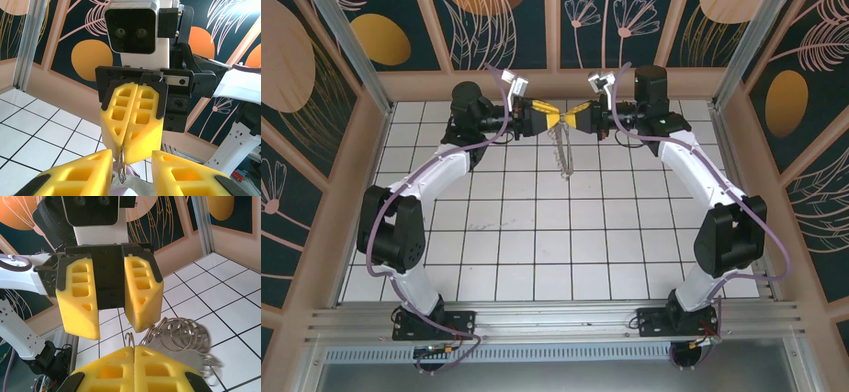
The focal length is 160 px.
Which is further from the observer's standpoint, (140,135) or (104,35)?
(104,35)

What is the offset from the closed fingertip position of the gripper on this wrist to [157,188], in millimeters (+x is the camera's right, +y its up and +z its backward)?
(12, -10, 15)

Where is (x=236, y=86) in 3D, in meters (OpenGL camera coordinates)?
(0.192, 0.023, -0.285)

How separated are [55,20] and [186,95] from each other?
64.9 centimetres

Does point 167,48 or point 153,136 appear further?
point 167,48

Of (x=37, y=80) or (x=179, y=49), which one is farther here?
(x=37, y=80)

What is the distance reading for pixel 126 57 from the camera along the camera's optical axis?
0.564ft

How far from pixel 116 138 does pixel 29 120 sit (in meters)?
0.547

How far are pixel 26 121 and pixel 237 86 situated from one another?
1.966 feet

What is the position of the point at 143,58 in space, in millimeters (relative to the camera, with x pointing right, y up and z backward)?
(14, 42, -167)

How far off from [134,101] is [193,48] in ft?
2.010

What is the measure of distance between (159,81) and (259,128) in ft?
1.176

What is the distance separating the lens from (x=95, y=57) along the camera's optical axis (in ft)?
2.220

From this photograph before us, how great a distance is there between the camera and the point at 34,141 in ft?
1.583

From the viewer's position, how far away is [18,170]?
39.2 centimetres

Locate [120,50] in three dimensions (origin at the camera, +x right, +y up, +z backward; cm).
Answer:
(-0.9, 4.5, -15.0)

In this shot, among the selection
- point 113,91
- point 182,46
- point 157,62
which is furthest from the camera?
point 182,46

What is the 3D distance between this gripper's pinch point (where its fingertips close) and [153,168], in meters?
0.014

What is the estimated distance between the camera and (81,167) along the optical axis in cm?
7.1

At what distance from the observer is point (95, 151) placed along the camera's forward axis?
56.4 cm

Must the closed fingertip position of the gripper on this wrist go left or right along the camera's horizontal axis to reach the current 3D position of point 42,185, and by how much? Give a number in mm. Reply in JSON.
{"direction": "left", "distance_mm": 33}

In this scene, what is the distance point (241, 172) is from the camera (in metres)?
0.863

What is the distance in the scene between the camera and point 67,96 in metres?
0.746

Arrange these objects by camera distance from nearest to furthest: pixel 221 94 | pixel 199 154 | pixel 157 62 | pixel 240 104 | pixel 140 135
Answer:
pixel 140 135 → pixel 157 62 → pixel 221 94 → pixel 240 104 → pixel 199 154

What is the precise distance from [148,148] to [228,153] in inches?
16.12

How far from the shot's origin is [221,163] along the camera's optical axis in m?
0.442

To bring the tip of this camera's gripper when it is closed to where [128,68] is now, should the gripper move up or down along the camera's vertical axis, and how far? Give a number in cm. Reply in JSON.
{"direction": "up", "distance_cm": 6.6}
